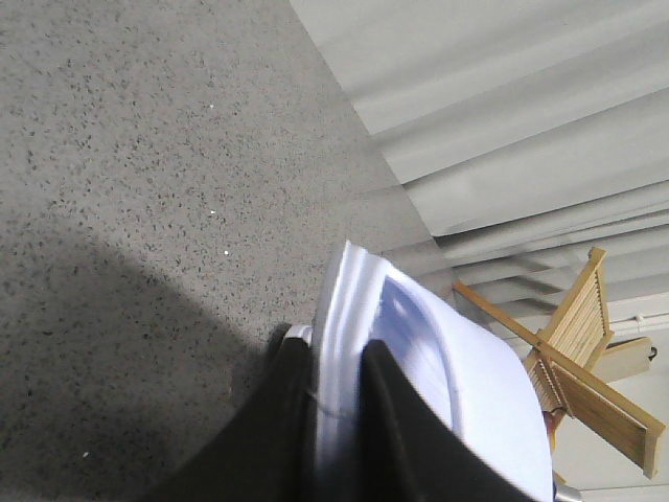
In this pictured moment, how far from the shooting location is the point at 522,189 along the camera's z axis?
880mm

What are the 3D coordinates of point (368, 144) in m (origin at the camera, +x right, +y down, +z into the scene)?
(0.046, -0.119, 0.714)

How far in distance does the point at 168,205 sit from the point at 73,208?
66 mm

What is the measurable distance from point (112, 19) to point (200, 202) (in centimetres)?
11.5

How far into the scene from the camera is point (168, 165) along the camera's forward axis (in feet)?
1.019

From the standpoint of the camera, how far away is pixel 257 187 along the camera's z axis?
1.324 ft

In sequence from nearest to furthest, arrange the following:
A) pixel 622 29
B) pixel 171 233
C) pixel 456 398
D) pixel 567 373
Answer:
pixel 456 398 < pixel 171 233 < pixel 622 29 < pixel 567 373

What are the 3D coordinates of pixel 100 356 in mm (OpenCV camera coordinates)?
(-106, 57, 235)

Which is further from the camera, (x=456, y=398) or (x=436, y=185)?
(x=436, y=185)

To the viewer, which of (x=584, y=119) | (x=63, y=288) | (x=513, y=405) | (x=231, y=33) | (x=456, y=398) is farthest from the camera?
(x=584, y=119)

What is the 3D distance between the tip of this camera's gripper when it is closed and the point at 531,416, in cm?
9.0

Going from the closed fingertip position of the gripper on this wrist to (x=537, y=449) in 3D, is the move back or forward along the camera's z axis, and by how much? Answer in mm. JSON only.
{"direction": "forward", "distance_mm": 50}

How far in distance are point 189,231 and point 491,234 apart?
82.1 centimetres

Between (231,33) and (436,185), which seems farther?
(436,185)

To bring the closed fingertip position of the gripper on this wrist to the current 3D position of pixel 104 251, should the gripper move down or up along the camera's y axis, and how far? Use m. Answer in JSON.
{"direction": "up", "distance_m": 0.023}

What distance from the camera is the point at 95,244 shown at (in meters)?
0.247

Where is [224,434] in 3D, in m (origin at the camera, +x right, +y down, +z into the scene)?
(-0.016, 0.030, 0.075)

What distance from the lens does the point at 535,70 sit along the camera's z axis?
66.5 centimetres

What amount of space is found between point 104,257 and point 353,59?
0.470 m

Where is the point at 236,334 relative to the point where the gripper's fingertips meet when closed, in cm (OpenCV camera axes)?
(-6.3, 3.4, 21.7)

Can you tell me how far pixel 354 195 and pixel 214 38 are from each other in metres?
0.267

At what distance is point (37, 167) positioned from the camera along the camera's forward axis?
22.8 cm

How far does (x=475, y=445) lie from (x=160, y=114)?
26.1 cm

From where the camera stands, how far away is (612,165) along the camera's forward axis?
0.828 m

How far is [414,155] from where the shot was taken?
2.604ft

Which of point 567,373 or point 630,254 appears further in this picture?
point 630,254

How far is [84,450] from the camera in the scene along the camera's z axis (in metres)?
0.217
